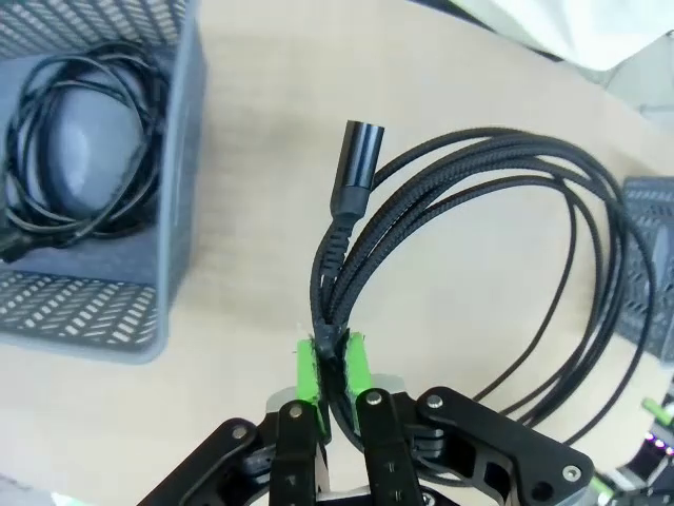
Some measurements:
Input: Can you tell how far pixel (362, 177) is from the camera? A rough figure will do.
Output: It's 12 cm away.
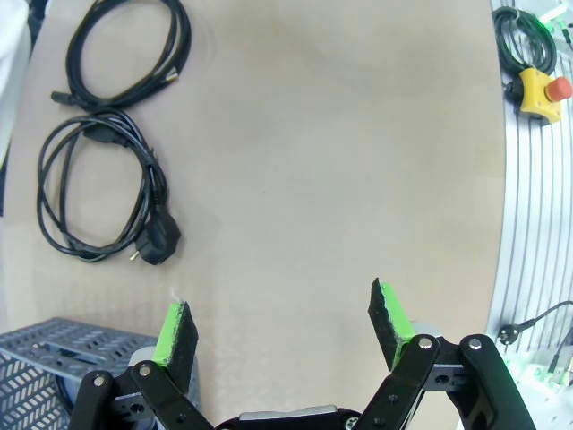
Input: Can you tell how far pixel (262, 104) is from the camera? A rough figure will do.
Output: It's 30 cm away.
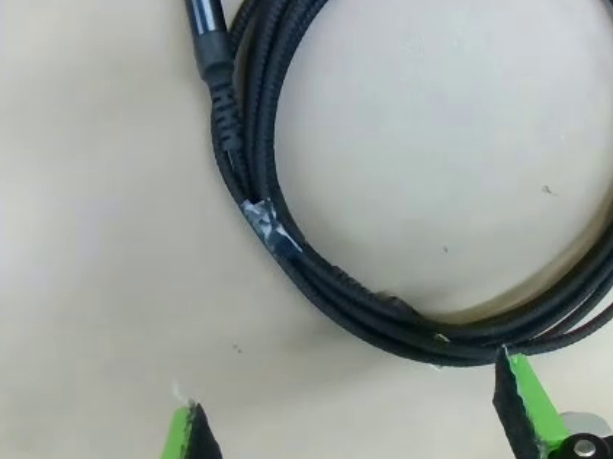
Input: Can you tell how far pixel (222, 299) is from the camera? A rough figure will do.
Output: It's 18 cm away.
